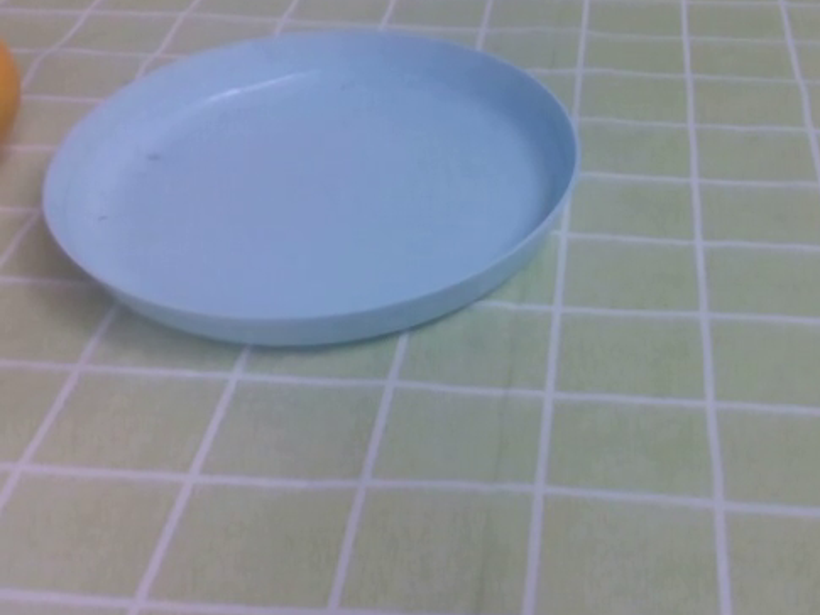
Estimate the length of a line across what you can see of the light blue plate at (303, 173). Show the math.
True size ≈ 17.9 cm
Opposite edges: (42, 208), (575, 170)
Size in the image = √((575 - 42)² + (208 - 170)²) = 534 px
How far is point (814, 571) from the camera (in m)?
0.262
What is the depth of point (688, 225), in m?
0.367
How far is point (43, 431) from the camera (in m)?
0.291
